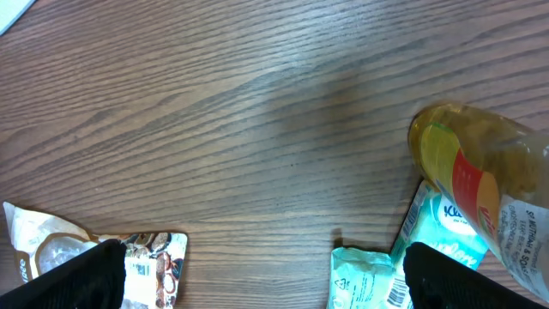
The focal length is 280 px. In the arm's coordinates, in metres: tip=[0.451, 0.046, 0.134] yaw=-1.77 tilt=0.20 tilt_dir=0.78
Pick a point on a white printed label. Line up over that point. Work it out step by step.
White printed label: at (523, 230)
Where the gripper would land: (302, 143)
Gap right in the picture ≈ 0.081 m
Gap up in the picture ≈ 0.011 m, after correcting for the viewing angle (in raw pixels, the point is below the landing spot)
Picture right, in the arm's axes = (cos(yaw), sin(yaw)) = (cos(-1.77), sin(-1.77)) = (-0.198, -0.980)
Picture up, in the arm's axes = (-sin(yaw), cos(yaw)) = (0.980, -0.198)
Move = gap right * picture right + gap up * picture up = 0.081 * (-0.198, -0.980) + 0.011 * (0.980, -0.198) = (-0.005, -0.082) m
New position = tip + move = (0.451, 0.046) + (-0.005, -0.082) = (0.446, -0.036) m
Length of the move = sqrt((-0.005)^2 + (-0.082)^2) = 0.082 m
Lined up before the move (within 0.02 m)? 0.082 >= 0.02, so no
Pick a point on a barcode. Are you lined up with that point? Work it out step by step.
Barcode: at (399, 291)
Where the gripper would land: (302, 143)
Gap right in the picture ≈ 0.084 m
Gap up in the picture ≈ -0.112 m
Picture right, in the arm's axes = (cos(yaw), sin(yaw)) = (cos(-1.77), sin(-1.77)) = (-0.198, -0.980)
Picture up, in the arm's axes = (-sin(yaw), cos(yaw)) = (0.980, -0.198)
Move = gap right * picture right + gap up * picture up = 0.084 * (-0.198, -0.980) + (-0.112) * (0.980, -0.198) = (-0.126, -0.060) m
New position = tip + move = (0.451, 0.046) + (-0.126, -0.060) = (0.325, -0.014) m
Length of the move = sqrt((-0.126)^2 + (-0.060)^2) = 0.140 m
Lined up (within 0.02 m)? 0.140 >= 0.02, so no
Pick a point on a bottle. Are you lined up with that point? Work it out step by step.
Bottle: at (481, 154)
Where the gripper would land: (302, 143)
Gap right in the picture ≈ 0.085 m
Gap up in the picture ≈ 0.024 m, after correcting for the viewing angle (in raw pixels, the point is below the landing spot)
Picture right, in the arm's axes = (cos(yaw), sin(yaw)) = (cos(-1.77), sin(-1.77)) = (-0.198, -0.980)
Picture up, in the arm's axes = (-sin(yaw), cos(yaw)) = (0.980, -0.198)
Move = gap right * picture right + gap up * picture up = 0.085 * (-0.198, -0.980) + 0.024 * (0.980, -0.198) = (0.007, -0.088) m
New position = tip + move = (0.451, 0.046) + (0.007, -0.088) = (0.458, -0.042) m
Length of the move = sqrt(0.007^2 + (-0.088)^2) = 0.088 m
Lined up (within 0.02 m)? 0.088 >= 0.02, so no
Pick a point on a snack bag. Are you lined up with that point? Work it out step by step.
Snack bag: at (50, 240)
Where the gripper would land: (302, 143)
Gap right in the picture ≈ -0.287 m
Gap up in the picture ≈ -0.131 m
Picture right, in the arm's axes = (cos(yaw), sin(yaw)) = (cos(-1.77), sin(-1.77)) = (-0.198, -0.980)
Picture up, in the arm's axes = (-sin(yaw), cos(yaw)) = (0.980, -0.198)
Move = gap right * picture right + gap up * picture up = -0.287 * (-0.198, -0.980) + (-0.131) * (0.980, -0.198) = (-0.072, 0.307) m
New position = tip + move = (0.451, 0.046) + (-0.072, 0.307) = (0.379, 0.353) m
Length of the move = sqrt((-0.072)^2 + 0.307^2) = 0.315 m
Lined up (within 0.02 m)? 0.315 >= 0.02, so no
